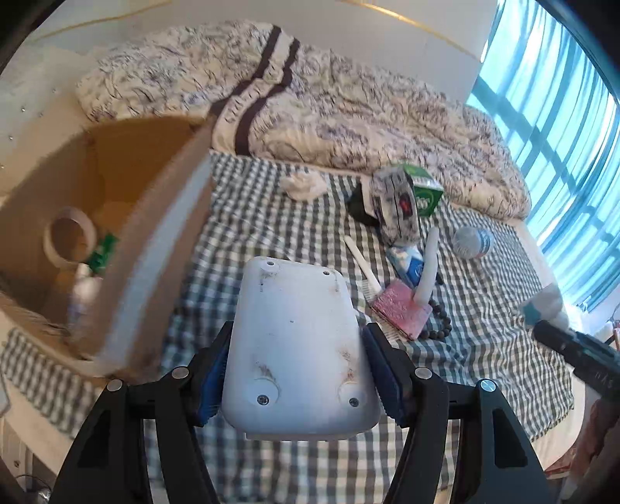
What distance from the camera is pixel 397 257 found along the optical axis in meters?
0.325

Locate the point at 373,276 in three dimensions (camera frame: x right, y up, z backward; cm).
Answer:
(9.8, -1.4, -31.1)

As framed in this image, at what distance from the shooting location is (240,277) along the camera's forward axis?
27.4 cm

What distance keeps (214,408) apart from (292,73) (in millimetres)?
861

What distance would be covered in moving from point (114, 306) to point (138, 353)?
46 millimetres

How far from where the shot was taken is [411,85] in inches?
23.36

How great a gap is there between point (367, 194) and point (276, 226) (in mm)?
150

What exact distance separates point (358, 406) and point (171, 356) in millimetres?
201

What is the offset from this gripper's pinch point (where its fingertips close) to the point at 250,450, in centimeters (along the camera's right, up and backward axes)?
(-4.4, -12.6, -2.8)

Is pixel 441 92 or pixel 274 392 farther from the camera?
pixel 441 92

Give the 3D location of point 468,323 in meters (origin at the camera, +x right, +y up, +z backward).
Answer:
(0.253, -0.087, -0.288)

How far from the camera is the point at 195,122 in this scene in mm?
223

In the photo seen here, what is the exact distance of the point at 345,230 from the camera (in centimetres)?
36.3

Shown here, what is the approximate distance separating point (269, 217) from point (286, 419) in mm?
311

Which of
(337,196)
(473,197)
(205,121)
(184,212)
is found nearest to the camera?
(184,212)

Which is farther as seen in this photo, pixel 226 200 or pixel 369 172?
pixel 369 172

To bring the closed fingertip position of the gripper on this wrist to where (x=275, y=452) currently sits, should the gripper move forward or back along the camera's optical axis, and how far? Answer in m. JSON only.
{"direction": "forward", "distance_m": 0.030}

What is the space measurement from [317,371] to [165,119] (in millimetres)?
308

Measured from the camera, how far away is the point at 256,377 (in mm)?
78

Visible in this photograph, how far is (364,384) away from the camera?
86mm

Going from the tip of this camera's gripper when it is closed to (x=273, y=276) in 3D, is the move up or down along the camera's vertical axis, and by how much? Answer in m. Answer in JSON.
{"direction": "up", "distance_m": 0.029}

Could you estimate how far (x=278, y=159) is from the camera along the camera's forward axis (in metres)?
0.474

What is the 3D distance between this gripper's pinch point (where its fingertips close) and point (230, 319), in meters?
0.130

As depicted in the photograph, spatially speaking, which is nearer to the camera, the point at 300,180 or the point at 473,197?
the point at 300,180

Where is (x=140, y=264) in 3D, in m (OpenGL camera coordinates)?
(-0.102, 0.001, -0.128)

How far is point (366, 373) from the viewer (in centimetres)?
9.0

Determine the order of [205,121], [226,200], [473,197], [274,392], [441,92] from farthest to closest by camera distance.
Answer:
[441,92] → [473,197] → [226,200] → [205,121] → [274,392]
